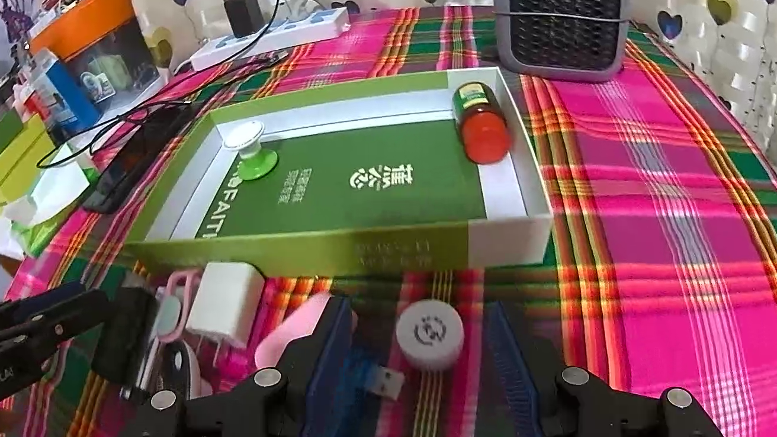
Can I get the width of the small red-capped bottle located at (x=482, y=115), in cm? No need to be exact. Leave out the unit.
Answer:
3
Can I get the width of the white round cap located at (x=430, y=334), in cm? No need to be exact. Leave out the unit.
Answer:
3
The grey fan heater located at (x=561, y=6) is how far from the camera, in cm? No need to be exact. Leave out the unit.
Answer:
24
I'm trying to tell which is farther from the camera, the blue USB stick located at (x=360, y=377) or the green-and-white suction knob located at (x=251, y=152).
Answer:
green-and-white suction knob
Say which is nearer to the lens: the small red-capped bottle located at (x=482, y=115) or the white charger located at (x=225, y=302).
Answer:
white charger
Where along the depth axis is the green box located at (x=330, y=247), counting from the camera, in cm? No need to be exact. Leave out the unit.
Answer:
16
